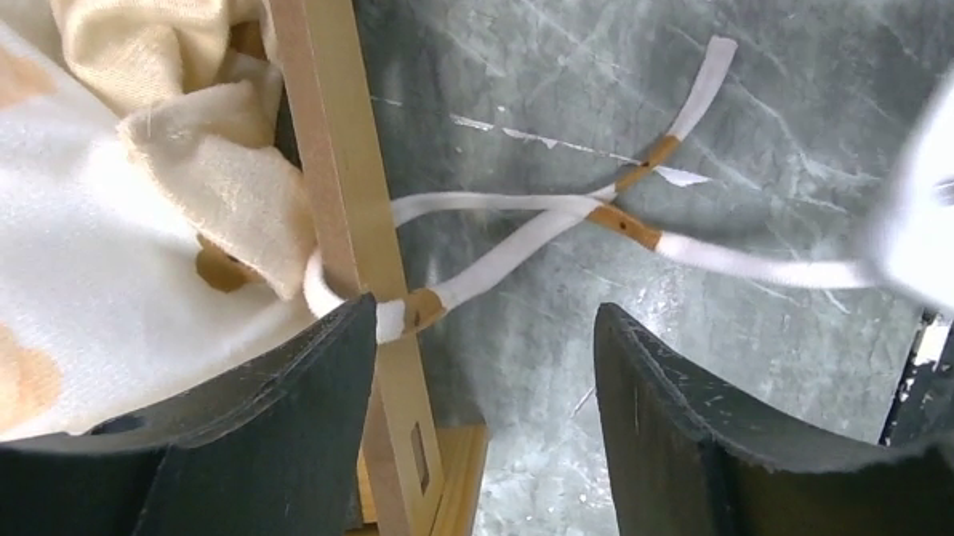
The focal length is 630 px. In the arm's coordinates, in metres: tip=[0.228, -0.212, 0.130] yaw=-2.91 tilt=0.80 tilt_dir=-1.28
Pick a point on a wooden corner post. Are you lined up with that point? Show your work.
Wooden corner post: at (340, 159)
Spot straight below the gripper: (515, 259)
Error right in the image ≈ -0.043 m
Error up in the image ≈ 0.037 m
Image right, in the arm's axes = (cos(yaw), sin(yaw)) = (cos(-2.91), sin(-2.91)) = (-0.973, -0.230)
Image up, in the arm's axes = (-sin(yaw), cos(yaw)) = (0.230, -0.973)
Move = error right · image right + error up · image up = -0.043 · (-0.973, -0.230) + 0.037 · (0.230, -0.973) = (0.050, -0.026) m
Target = tip + move = (0.228, -0.212) + (0.050, -0.026) = (0.278, -0.238) m
Distance to move = √(0.050² + (-0.026)²) = 0.056 m
Lined up (within 0.02 m)? 0.056 ≥ 0.02, so no
